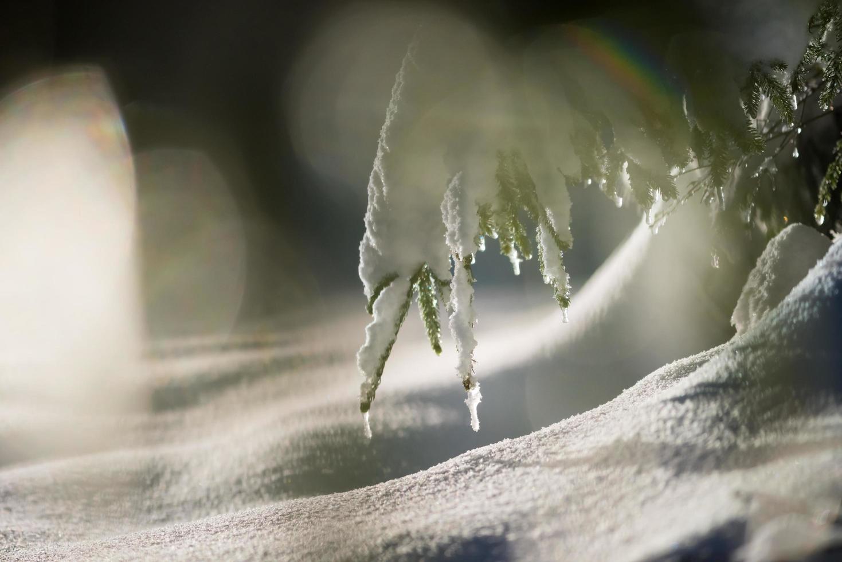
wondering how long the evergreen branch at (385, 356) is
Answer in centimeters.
8.5 centimetres
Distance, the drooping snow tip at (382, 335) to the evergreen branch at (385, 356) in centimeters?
1.2 centimetres
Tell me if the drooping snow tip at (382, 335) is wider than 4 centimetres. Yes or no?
No
